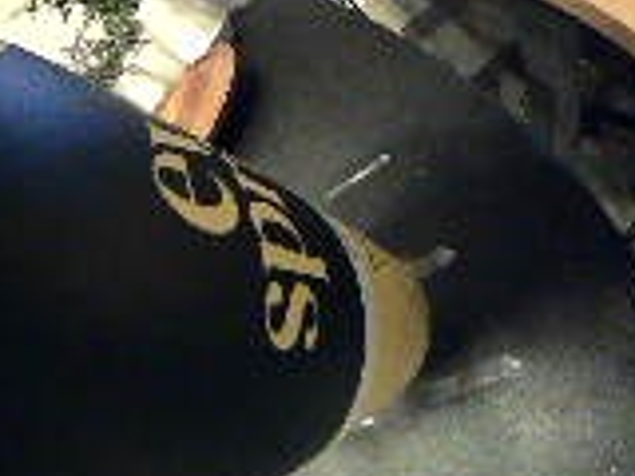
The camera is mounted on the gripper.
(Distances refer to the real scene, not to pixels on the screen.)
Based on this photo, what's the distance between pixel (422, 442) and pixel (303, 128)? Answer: Just about 24.1 centimetres.
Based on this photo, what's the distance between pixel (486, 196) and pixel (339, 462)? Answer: Just about 16.6 centimetres.
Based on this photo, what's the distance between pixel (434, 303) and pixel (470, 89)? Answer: Just about 13.6 centimetres.
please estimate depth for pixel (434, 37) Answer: Pixel (434, 37) sits about 71.5 centimetres away.
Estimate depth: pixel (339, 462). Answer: About 14.5 centimetres.
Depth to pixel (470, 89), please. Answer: Depth: 17.3 centimetres.
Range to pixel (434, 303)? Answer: Estimated at 15.0 centimetres.
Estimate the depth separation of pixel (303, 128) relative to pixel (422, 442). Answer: 12.4 centimetres, approximately.
